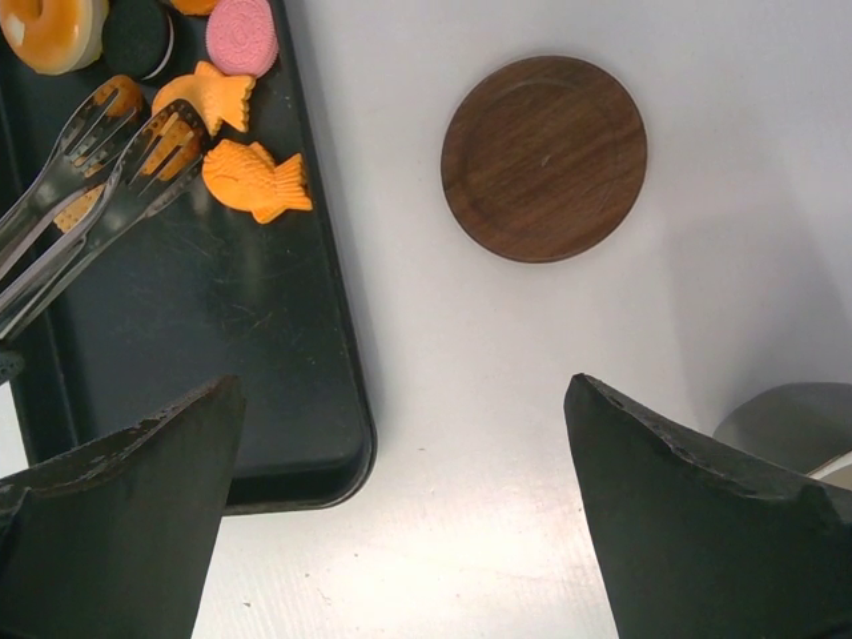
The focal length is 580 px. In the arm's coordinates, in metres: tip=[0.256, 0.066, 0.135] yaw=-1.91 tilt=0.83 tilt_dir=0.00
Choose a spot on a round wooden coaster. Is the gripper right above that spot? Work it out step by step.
Round wooden coaster: pixel (543, 157)
Going straight down, the gripper lands at: (500, 325)
Gap right in the image ≈ 0.019 m
Gap up in the image ≈ 0.076 m
Image right, in the arm's axes = (cos(yaw), sin(yaw)) = (cos(-1.91), sin(-1.91)) = (-0.333, -0.943)
Image up, in the arm's axes = (-sin(yaw), cos(yaw)) = (0.943, -0.333)
Move = gap right × image right + gap up × image up = 0.019 × (-0.333, -0.943) + 0.076 × (0.943, -0.333) = (0.065, -0.043) m
Goal = tip + move = (0.256, 0.066) + (0.065, -0.043) = (0.321, 0.023) m
Length of the move = √(0.065² + (-0.043)²) = 0.078 m
Lined up (within 0.02 m)? 0.078 ≥ 0.02, so no
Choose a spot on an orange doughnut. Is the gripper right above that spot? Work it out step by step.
Orange doughnut: pixel (52, 27)
Going straight down, the gripper lands at: (500, 325)
Gap right in the image ≈ -0.242 m
Gap up in the image ≈ 0.156 m
Image right, in the arm's axes = (cos(yaw), sin(yaw)) = (cos(-1.91), sin(-1.91)) = (-0.333, -0.943)
Image up, in the arm's axes = (-sin(yaw), cos(yaw)) = (0.943, -0.333)
Move = gap right × image right + gap up × image up = -0.242 × (-0.333, -0.943) + 0.156 × (0.943, -0.333) = (0.228, 0.176) m
Goal = tip + move = (0.256, 0.066) + (0.228, 0.176) = (0.484, 0.242) m
Length of the move = √(0.228² + 0.176²) = 0.288 m
Lined up (within 0.02 m)? 0.288 ≥ 0.02, so no
